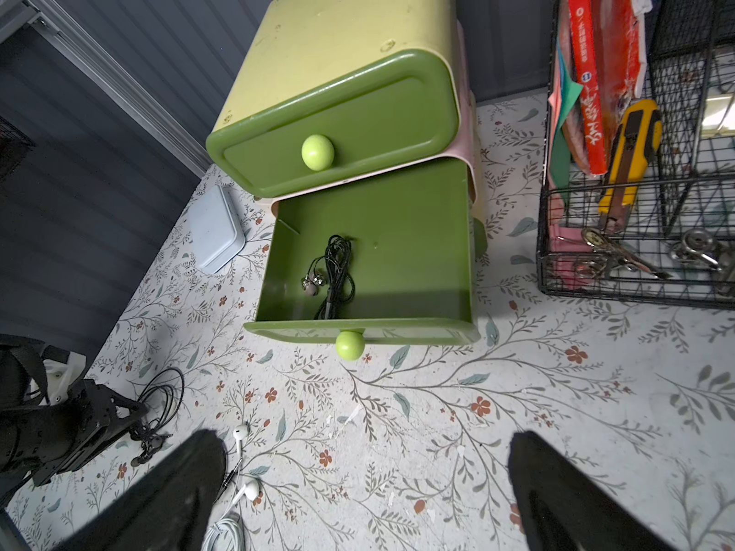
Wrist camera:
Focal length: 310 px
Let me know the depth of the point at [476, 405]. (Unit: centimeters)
It's 28 centimeters away.
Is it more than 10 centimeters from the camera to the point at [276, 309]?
yes
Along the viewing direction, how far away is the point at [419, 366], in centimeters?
It's 32 centimeters away.
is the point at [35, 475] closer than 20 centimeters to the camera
no
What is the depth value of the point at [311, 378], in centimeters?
Maybe 37 centimeters.
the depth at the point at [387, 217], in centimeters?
It's 31 centimeters away.
